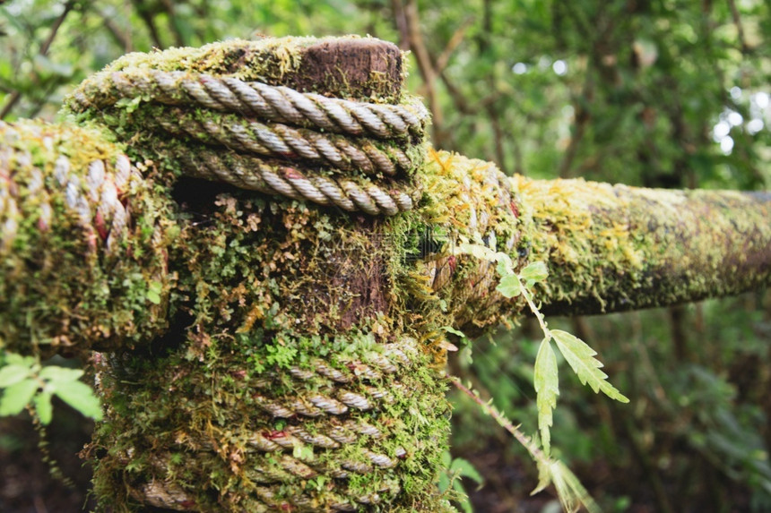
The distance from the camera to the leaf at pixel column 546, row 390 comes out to 13 in.
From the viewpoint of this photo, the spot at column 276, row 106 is 11 in away.
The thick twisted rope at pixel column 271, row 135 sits 11 in from the camera.
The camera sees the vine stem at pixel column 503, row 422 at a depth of 14 in.
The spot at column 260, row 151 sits 11 in from the camera.
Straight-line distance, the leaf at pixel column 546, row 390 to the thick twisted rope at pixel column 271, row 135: 6 in.
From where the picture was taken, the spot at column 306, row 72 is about 12 in away.
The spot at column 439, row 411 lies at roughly 13 in from the camera.
